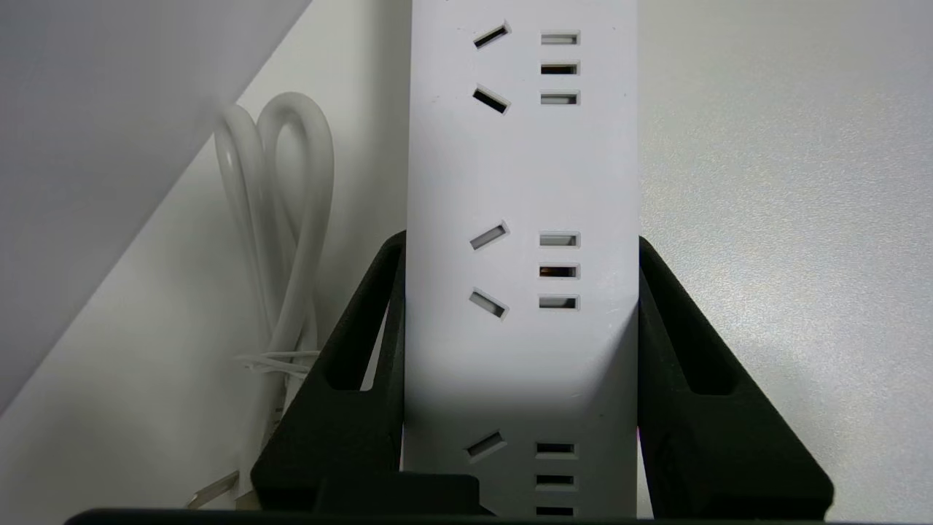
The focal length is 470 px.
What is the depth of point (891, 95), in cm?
14.6
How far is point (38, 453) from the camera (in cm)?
16.7
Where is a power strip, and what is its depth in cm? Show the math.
Position in the image: (522, 285)
Edges: (407, 256), (637, 259)
Size in the image = √((637 - 407)² + (259 - 256)²) = 230 px
Actual size ≈ 5.1 cm
Distance = focal length · actual size / size in the image = 470 · 5.1 / 230 = 10.4 cm
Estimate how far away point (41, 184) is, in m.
0.129
